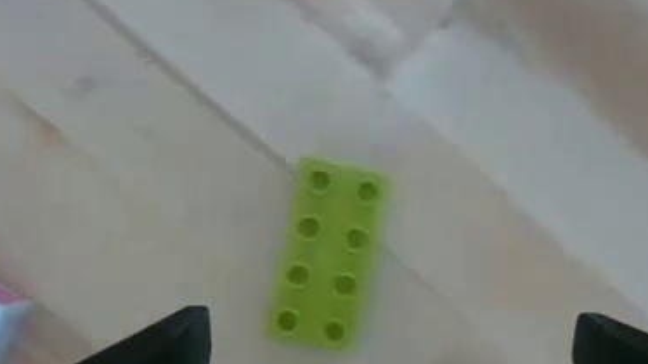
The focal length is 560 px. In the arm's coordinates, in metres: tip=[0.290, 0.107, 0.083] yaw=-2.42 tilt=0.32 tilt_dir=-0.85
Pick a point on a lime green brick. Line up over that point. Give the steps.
Lime green brick: at (331, 252)
Going straight down, the gripper lands at: (371, 279)
Gap right in the image ~ -0.015 m
Gap up in the image ~ 0.010 m
Image right, in the arm's axes = (cos(yaw), sin(yaw)) = (cos(-2.42), sin(-2.42)) = (-0.751, -0.661)
Image up, in the arm's axes = (-sin(yaw), cos(yaw)) = (0.661, -0.751)
Move = gap right * image right + gap up * image up = -0.015 * (-0.751, -0.661) + 0.010 * (0.661, -0.751) = (0.018, 0.002) m
Target = tip + move = (0.290, 0.107) + (0.018, 0.002) = (0.308, 0.109) m
Length of the move = sqrt(0.018**2 + 0.002**2) = 0.018 m
Lined up before moving (within 0.02 m)? 0.018 < 0.02, so yes
